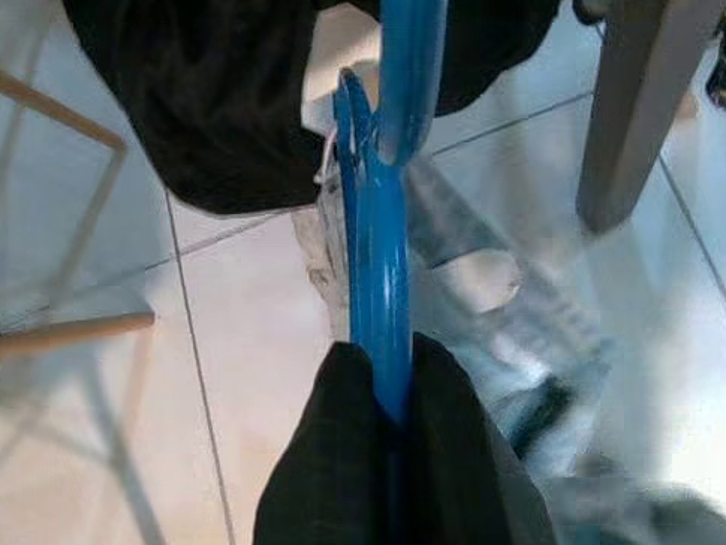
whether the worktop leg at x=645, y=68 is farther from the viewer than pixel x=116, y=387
no
